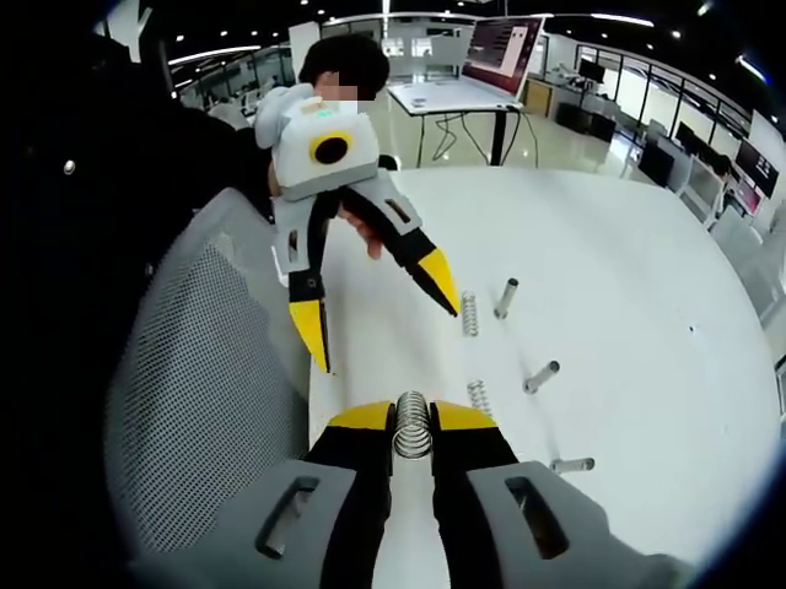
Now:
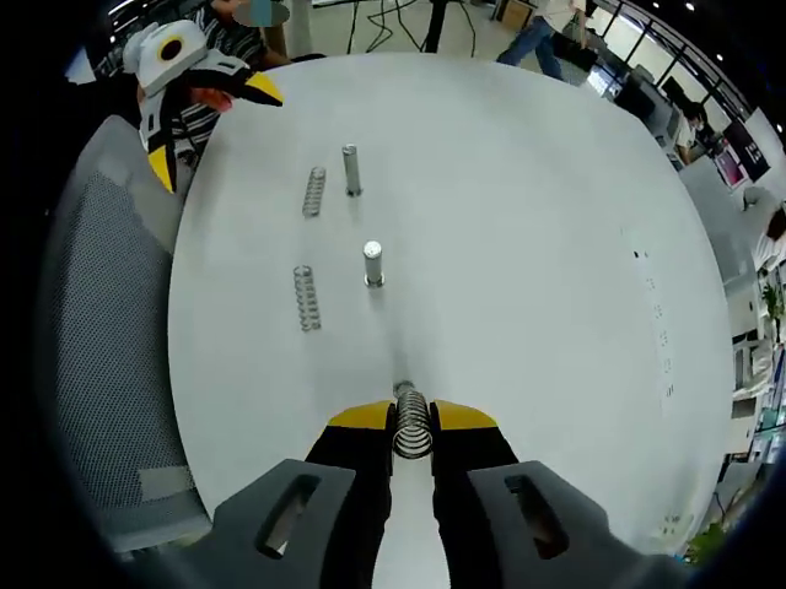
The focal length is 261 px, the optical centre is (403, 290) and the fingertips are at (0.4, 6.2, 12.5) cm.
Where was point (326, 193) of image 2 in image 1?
[478, 314]
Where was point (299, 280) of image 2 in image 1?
[475, 393]
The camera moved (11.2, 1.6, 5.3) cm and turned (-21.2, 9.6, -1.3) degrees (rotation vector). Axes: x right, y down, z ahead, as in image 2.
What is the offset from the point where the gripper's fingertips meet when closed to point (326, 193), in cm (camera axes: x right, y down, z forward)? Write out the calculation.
Same point in image 1: (478, 314)
Lens distortion: too large to triangulate
Depth by eye ≈ 23.7 cm
Right of the camera ≈ -7.6 cm
Down from the camera ≈ -9.6 cm
From the fingertips = (right, down, depth) − fingertips = (-7.6, -9.6, 23.7) − (0.4, 6.2, 12.5) = (-8.0, -15.8, 11.2) cm
Would closing now pinch that exact spot? no
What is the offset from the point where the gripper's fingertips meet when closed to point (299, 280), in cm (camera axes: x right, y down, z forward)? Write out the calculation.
Same point in image 1: (475, 393)
Lens distortion: too large to triangulate
Depth by eye ≈ 20.9 cm
Right of the camera ≈ -8.8 cm
Down from the camera ≈ -0.9 cm
From the fingertips = (right, down, depth) − fingertips = (-8.8, -0.9, 20.9) − (0.4, 6.2, 12.5) = (-9.2, -7.1, 8.4) cm
Would closing now pinch that exact spot? no
